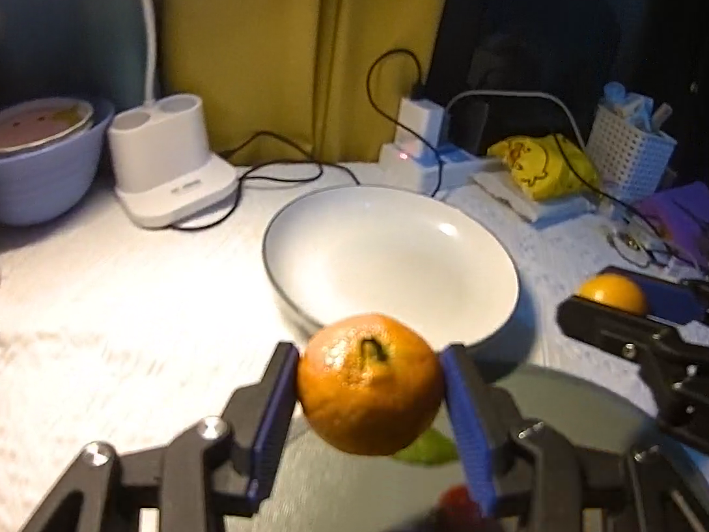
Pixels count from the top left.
Question: For a two-finger grasp, how wide is the smooth round orange at pixel column 369, row 385 (cm)?
Answer: 4.1 cm

Question: the green leaf at pixel column 434, row 450 vs the smooth round orange at pixel column 369, row 385, which is further away
Answer: The green leaf

Question: Could you tell me how far apart the green leaf at pixel column 434, row 450 and the smooth round orange at pixel column 369, row 385 really are (cm)?
Answer: 11.2 cm

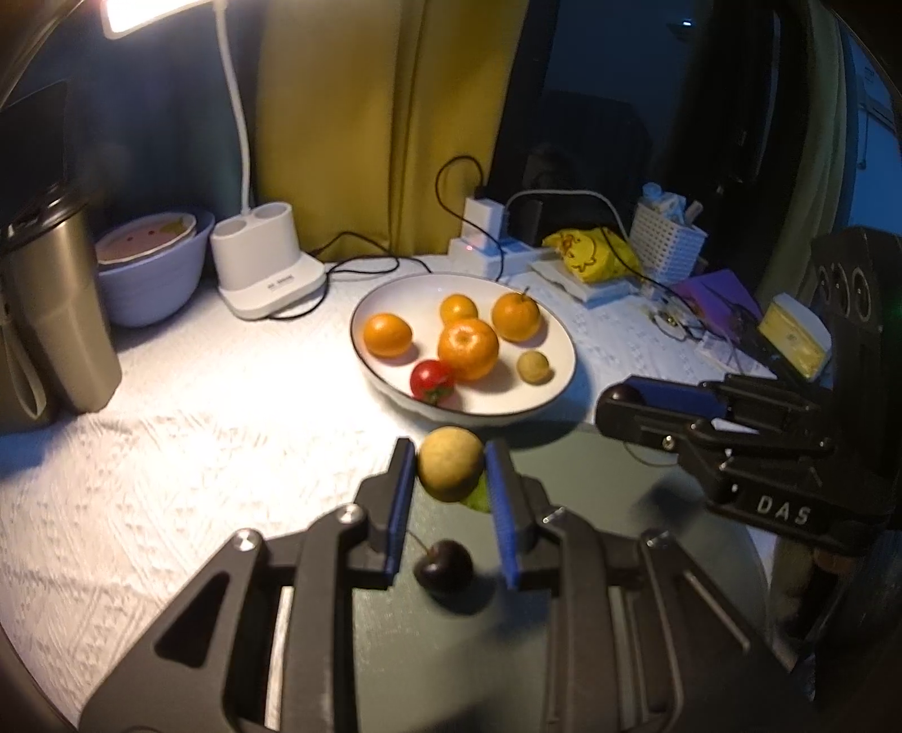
Question: For a two-finger grasp, how wide is the red cherry tomato at pixel column 430, row 378 (cm)?
Answer: 2.8 cm

Question: the yellow bag at pixel column 587, row 255 vs the white desk lamp at pixel column 264, row 270, which is further away
Answer: The yellow bag

Question: Could you tell me how far apart the white basket at pixel column 668, row 248 and the red cherry tomato at pixel column 430, row 378 really are (cm)?
Answer: 43.0 cm

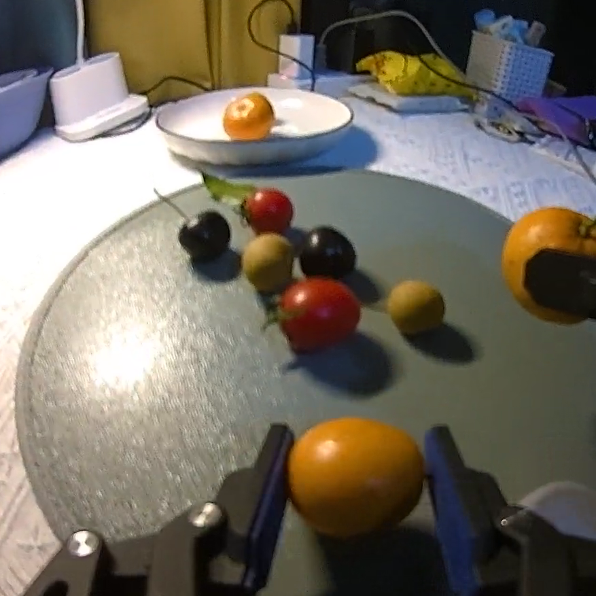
Question: the red tomato at pixel column 319, row 311 vs the green leaf at pixel column 225, row 191, which is further away
Answer: The green leaf

Question: Could you tell me how far apart the red tomato at pixel column 319, row 311 and the smooth round orange at pixel column 353, row 471 really are (cm)?
Answer: 7.8 cm

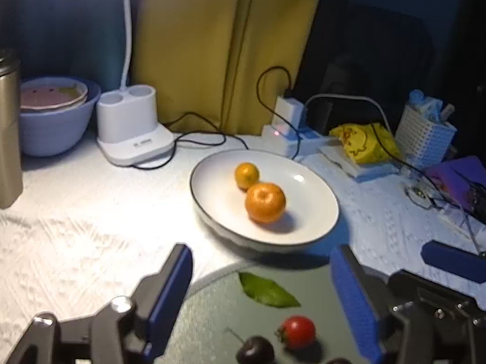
Question: the smooth round orange at pixel column 265, row 199 vs the red tomato at pixel column 296, row 333, which is further away
Answer: The smooth round orange

Question: Could you tell me how far apart the red tomato at pixel column 296, row 333 and the desk lamp at pixel column 132, row 136 really are (cm)?
Answer: 33.2 cm

